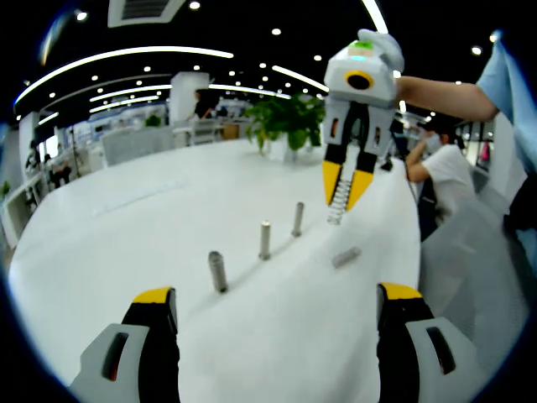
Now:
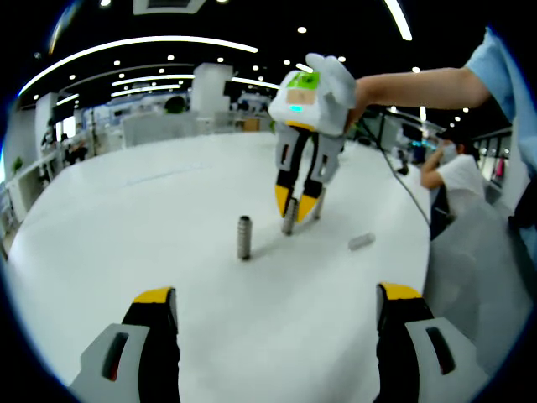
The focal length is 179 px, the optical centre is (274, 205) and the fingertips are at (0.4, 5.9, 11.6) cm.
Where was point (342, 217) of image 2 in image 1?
[325, 231]
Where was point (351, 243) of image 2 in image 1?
[335, 259]
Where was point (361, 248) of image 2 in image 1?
[346, 263]
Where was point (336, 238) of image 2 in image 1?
[320, 254]
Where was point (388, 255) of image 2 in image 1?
[377, 267]
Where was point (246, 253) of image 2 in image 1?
[222, 285]
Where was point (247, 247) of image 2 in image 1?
[222, 280]
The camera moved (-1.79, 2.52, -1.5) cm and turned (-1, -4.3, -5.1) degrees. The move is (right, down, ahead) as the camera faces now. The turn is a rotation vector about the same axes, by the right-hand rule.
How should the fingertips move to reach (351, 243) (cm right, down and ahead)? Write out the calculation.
In image 1: (335, 259)
Lens distortion: too large to triangulate
Depth by eye ≈ 24.3 cm
Right of the camera ≈ 11.4 cm
Down from the camera ≈ 5.5 cm
Offset = (right, down, depth) - fingertips = (11.4, 5.5, 24.3) - (0.4, 5.9, 11.6) = (11.0, -0.4, 12.7) cm
Between the fingers? no
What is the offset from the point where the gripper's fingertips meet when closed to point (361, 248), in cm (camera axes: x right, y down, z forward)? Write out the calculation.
In image 1: (346, 263)
Lens distortion: too large to triangulate
Depth by eye ≈ 24.6 cm
Right of the camera ≈ 13.3 cm
Down from the camera ≈ 6.5 cm
Offset = (right, down, depth) - fingertips = (13.3, 6.5, 24.6) - (0.4, 5.9, 11.6) = (12.9, 0.6, 13.0) cm
Between the fingers? no
